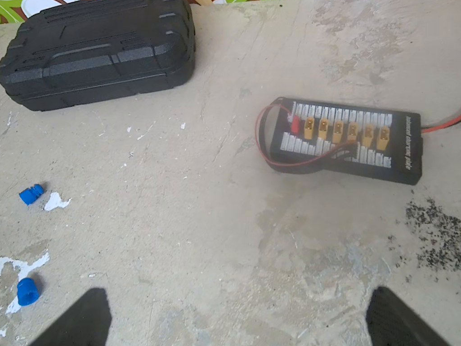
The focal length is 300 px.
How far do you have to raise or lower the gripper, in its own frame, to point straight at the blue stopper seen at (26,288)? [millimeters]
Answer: Down by 160 millimeters.
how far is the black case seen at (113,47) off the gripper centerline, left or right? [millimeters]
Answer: Left by 151 millimeters.
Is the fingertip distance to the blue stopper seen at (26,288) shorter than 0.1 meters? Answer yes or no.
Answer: No.
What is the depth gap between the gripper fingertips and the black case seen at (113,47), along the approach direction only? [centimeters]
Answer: 30.5 centimeters.
